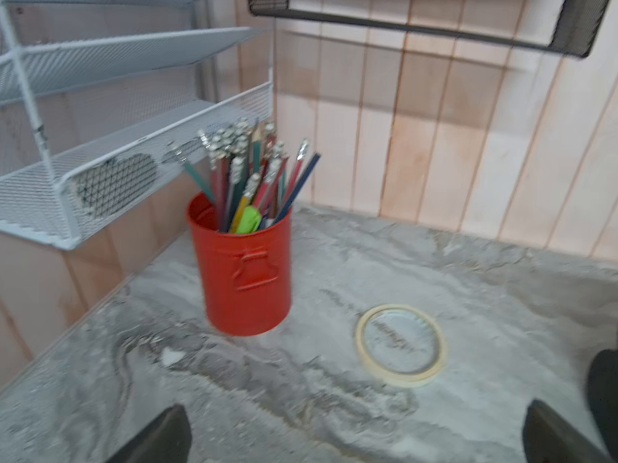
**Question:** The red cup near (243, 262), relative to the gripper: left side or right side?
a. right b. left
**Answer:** b

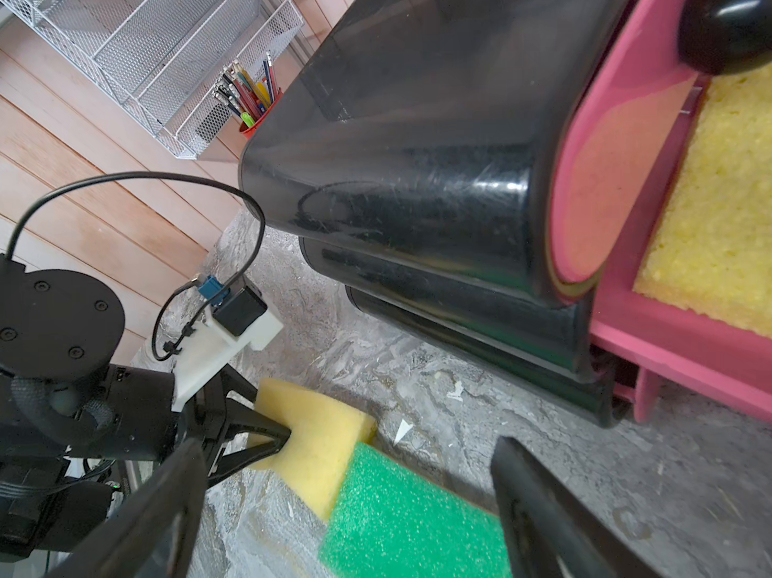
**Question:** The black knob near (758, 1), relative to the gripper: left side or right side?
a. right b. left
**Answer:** a

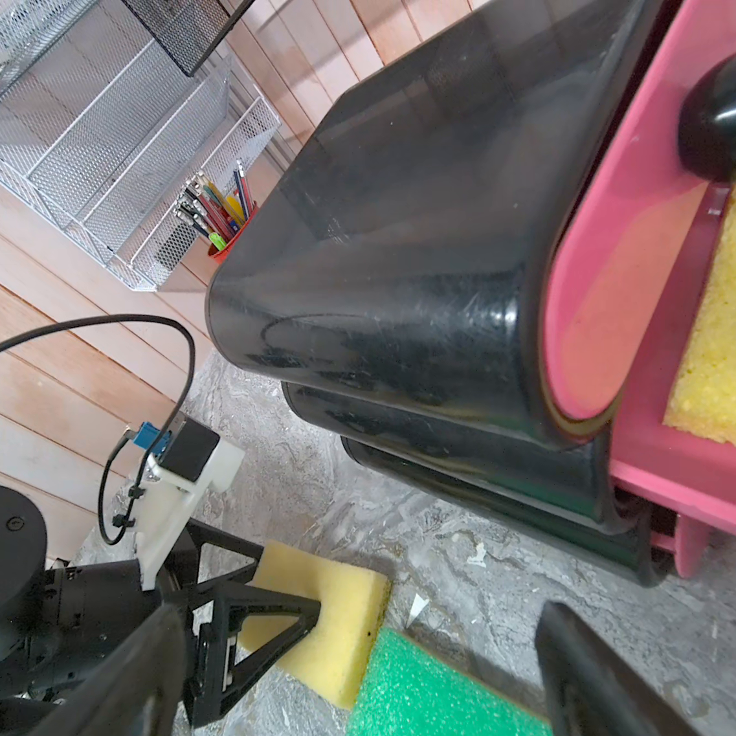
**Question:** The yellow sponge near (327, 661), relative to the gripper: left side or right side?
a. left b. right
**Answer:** a

